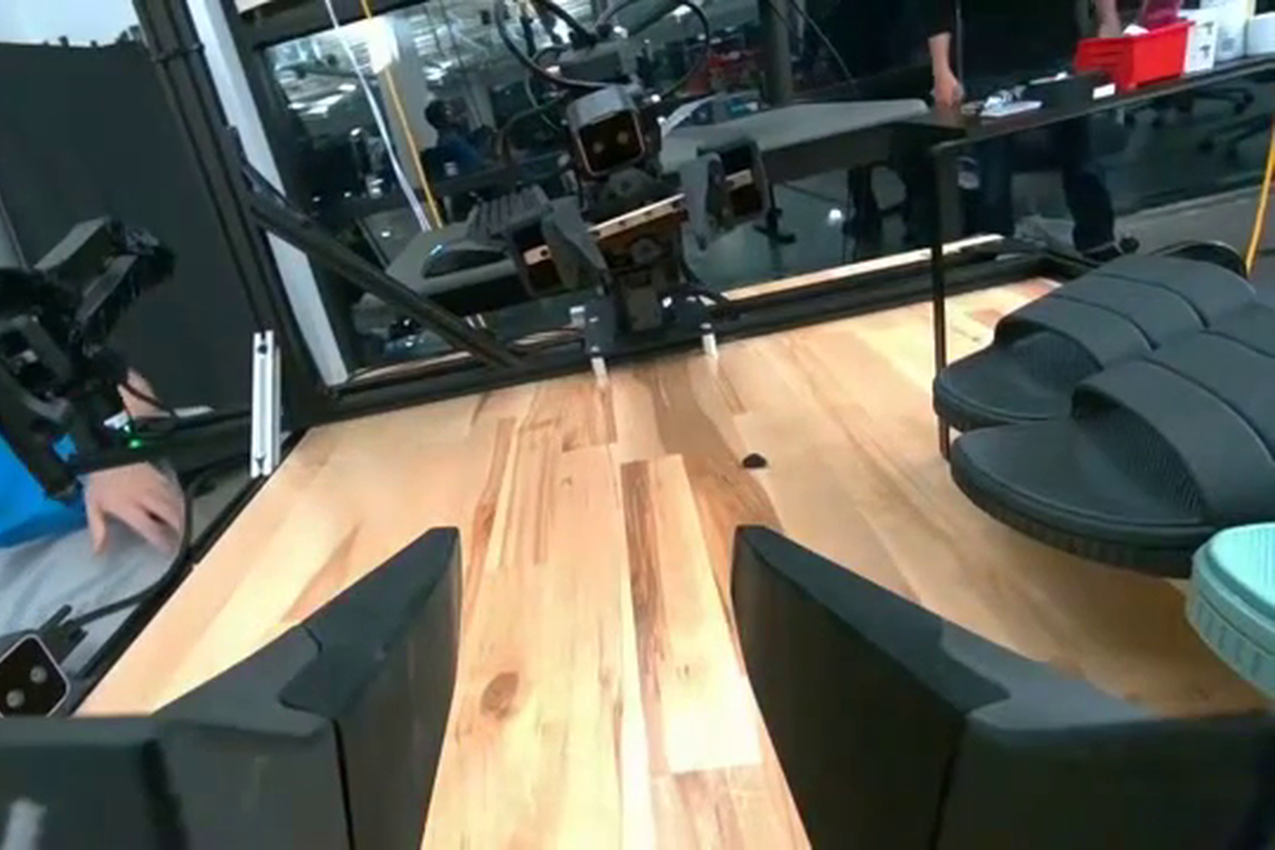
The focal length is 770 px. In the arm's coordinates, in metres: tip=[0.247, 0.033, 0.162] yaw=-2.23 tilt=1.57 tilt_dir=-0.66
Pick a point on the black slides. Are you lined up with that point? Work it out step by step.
Black slides: pixel (1120, 449)
Spot straight below the gripper: below the picture
Offset right in the picture ~ 0.195 m
Offset up in the picture ~ 0.175 m
Picture right, in the arm's axes = (cos(yaw), sin(yaw)) = (cos(-2.23), sin(-2.23)) = (-0.612, -0.790)
Picture up, in the arm's axes = (-sin(yaw), cos(yaw)) = (0.790, -0.612)
Move = offset right * picture right + offset up * picture up = 0.195 * (-0.612, -0.790) + 0.175 * (0.790, -0.612) = (0.019, -0.261) m
Goal = tip + move = (0.247, 0.033) + (0.019, -0.261) = (0.266, -0.228) m
Distance to move = sqrt(0.019**2 + (-0.261)**2) = 0.262 m
Lined up (within 0.02 m)? 0.262 >= 0.02, so no
